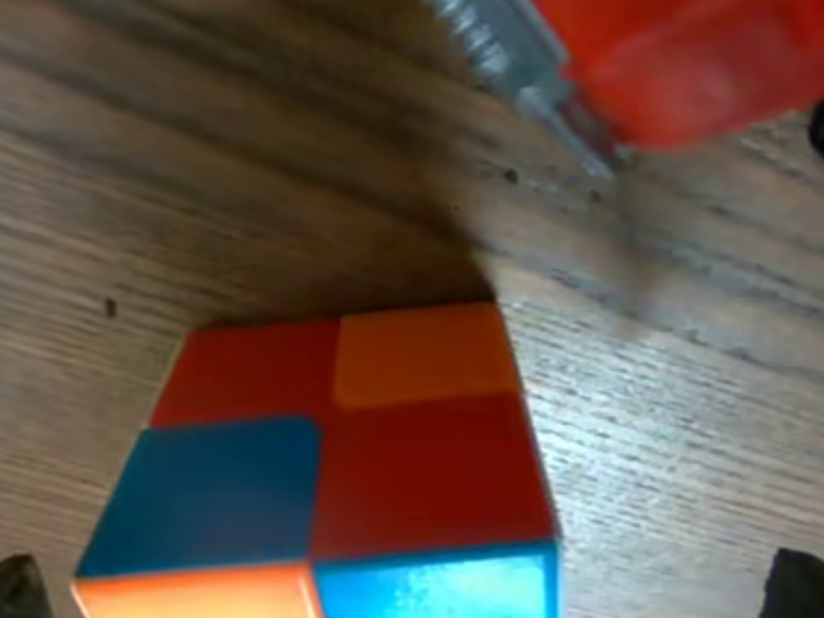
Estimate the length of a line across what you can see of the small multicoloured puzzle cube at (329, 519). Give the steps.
Physical size ≈ 4.8 cm
Edge pixels: (99, 523), (553, 516)
Size in pixels = √((553 - 99)² + (523 - 516)²) = 454 px
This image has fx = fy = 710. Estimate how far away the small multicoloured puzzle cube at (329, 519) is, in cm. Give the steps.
Distance from the camera = focal length × physical size / size in pixels = 710 × 4.8 / 454 = 7.5 cm
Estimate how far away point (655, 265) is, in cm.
10.8
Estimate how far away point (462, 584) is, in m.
0.069
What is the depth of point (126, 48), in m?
0.092
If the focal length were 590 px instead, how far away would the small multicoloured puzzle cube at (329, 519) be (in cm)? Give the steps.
Distance from the camera = focal length × physical size / size in pixels = 590 × 4.8 / 454 = 6.2 cm
